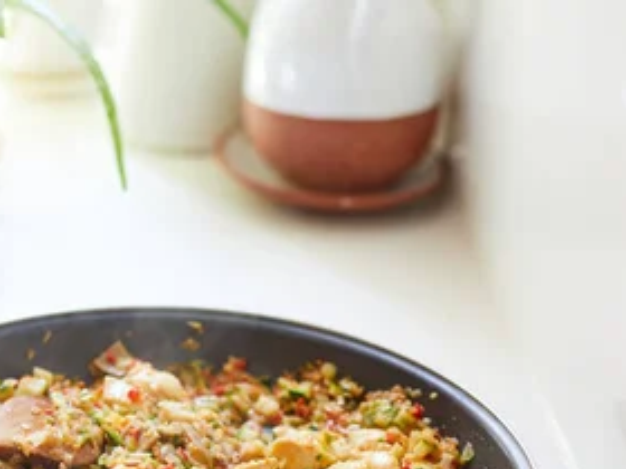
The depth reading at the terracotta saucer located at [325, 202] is 4.5 feet.
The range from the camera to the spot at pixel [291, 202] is 4.5 feet.
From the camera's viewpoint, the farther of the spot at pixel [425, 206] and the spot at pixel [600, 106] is the spot at pixel [425, 206].
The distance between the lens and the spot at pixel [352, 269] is 4.3 feet.
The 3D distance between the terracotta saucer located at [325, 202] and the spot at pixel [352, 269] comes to 0.2 feet.
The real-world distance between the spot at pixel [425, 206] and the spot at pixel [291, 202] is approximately 0.3 feet.
